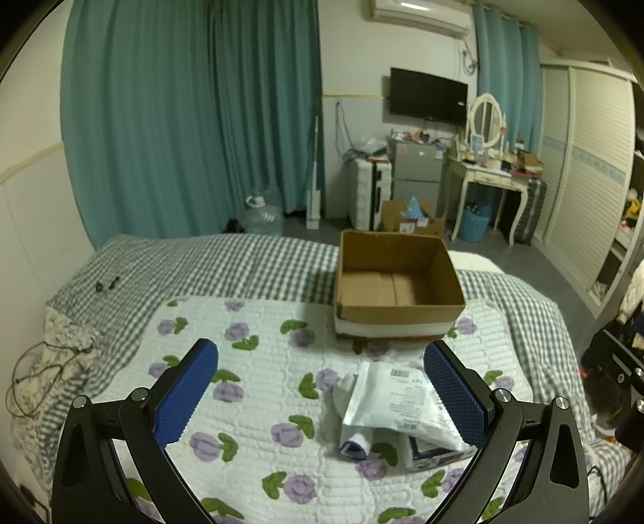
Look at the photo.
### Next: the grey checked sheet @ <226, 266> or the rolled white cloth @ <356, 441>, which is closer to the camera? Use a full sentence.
The nearer to the camera, of the grey checked sheet @ <226, 266> and the rolled white cloth @ <356, 441>, is the rolled white cloth.

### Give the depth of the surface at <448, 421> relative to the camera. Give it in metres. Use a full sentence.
Seen from the camera, the surface at <448, 421> lies at a depth of 0.236 metres.

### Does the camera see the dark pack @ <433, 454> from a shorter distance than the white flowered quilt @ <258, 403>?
Yes

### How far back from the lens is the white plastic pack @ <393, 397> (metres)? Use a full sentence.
The camera depth at the white plastic pack @ <393, 397> is 0.272 metres.

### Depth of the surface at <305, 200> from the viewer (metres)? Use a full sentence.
From the viewpoint of this photo, the surface at <305, 200> is 2.241 metres away.

